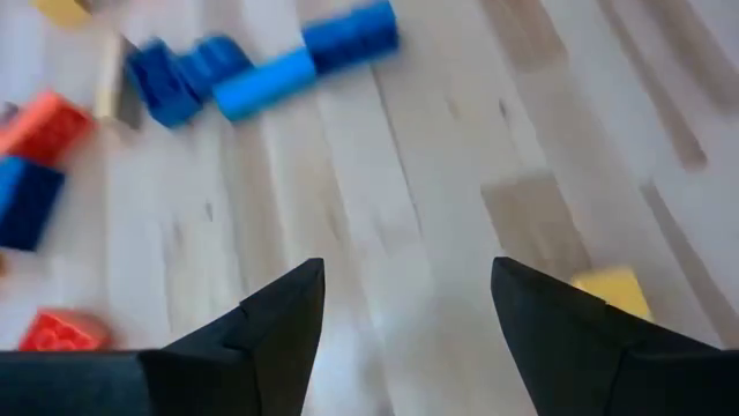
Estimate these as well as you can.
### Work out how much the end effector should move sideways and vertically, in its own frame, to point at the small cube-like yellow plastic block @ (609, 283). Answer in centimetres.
right by 11.3 centimetres, then down by 4.6 centimetres

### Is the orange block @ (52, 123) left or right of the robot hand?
left

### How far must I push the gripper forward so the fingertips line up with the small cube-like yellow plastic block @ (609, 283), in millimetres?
73 millimetres

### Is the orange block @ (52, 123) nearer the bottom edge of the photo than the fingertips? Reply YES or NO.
NO

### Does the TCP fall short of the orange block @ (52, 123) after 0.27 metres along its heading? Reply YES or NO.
NO

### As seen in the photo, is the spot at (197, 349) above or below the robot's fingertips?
below

